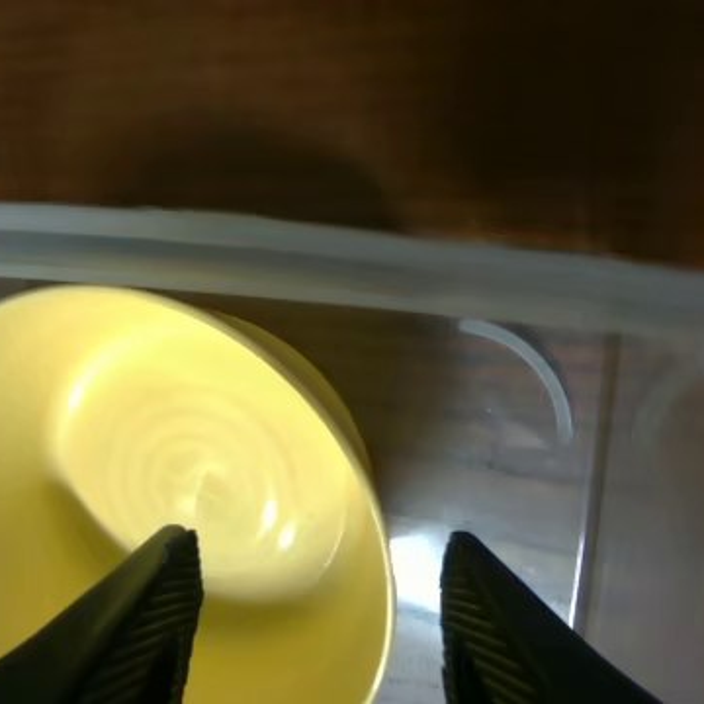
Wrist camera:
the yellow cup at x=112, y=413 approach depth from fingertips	3.0 inches
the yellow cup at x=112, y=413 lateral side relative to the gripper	Left
